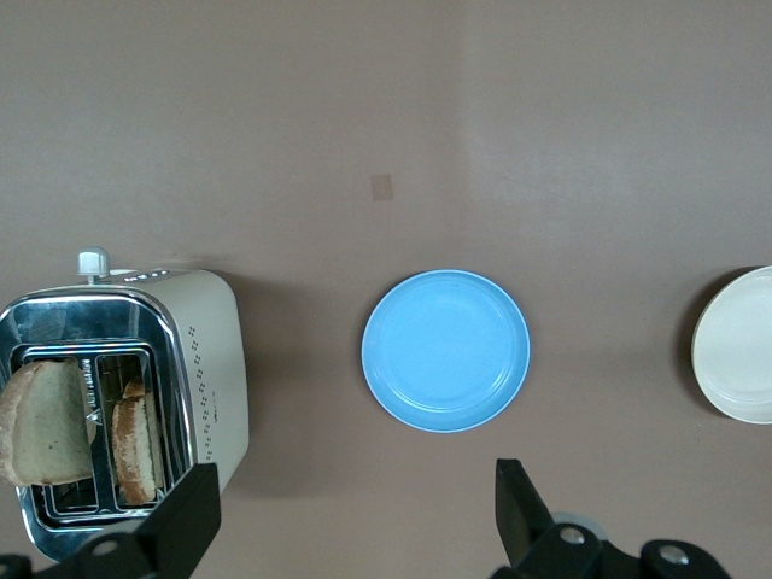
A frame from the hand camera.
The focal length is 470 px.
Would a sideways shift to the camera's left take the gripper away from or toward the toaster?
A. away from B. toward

B.

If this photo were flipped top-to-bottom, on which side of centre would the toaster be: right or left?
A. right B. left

B.

